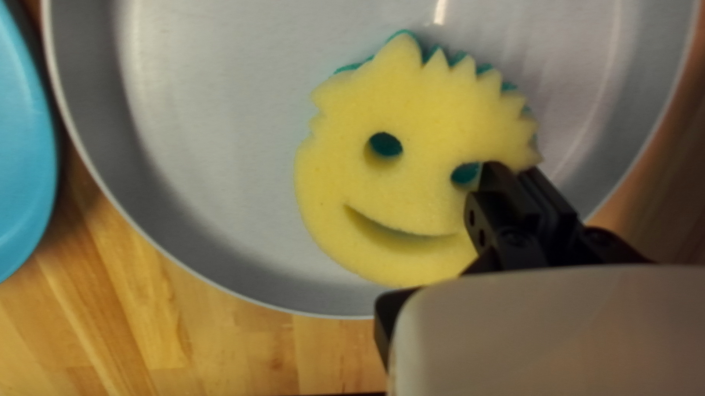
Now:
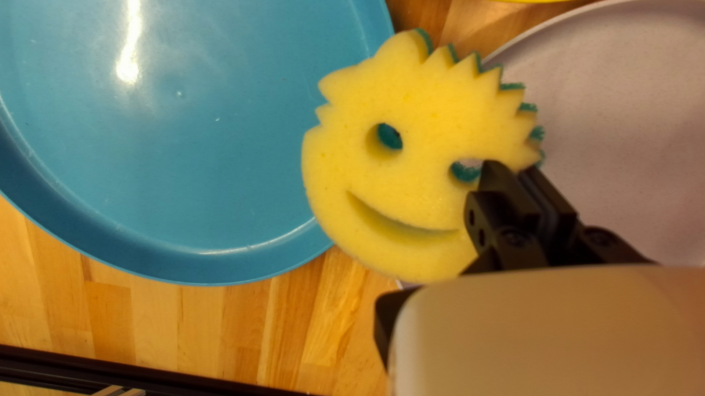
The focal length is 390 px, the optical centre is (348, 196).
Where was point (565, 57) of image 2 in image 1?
out of view
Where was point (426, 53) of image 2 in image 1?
moved
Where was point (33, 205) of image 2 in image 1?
out of view
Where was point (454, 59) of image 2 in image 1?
moved
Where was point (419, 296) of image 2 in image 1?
on the gripper
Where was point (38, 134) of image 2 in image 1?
out of view
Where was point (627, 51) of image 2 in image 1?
out of view
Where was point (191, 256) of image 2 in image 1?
out of view
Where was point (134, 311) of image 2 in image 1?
out of view
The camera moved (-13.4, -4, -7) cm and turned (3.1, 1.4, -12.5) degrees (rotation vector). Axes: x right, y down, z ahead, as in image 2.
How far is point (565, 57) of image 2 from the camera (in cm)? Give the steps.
In image 1: out of view, so can't triangulate
Depth by eye ≈ 21.0 cm
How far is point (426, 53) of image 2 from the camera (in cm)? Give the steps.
In image 1: it moved, so can't triangulate
Depth by eye ≈ 14.3 cm
